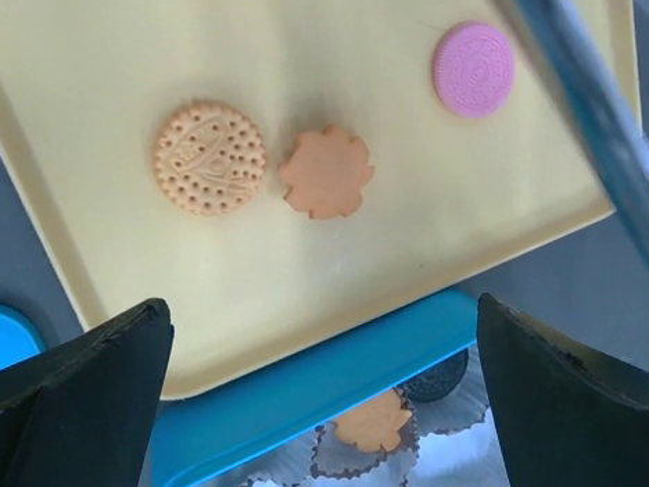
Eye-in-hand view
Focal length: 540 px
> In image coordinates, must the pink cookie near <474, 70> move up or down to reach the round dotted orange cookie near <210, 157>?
down
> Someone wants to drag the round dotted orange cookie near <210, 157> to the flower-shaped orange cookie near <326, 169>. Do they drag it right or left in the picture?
right
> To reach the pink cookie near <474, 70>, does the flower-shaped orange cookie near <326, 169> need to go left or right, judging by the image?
right
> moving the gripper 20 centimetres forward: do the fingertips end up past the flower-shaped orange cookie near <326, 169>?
yes
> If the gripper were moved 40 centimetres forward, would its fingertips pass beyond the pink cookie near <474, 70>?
yes
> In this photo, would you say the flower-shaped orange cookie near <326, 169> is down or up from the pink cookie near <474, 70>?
down
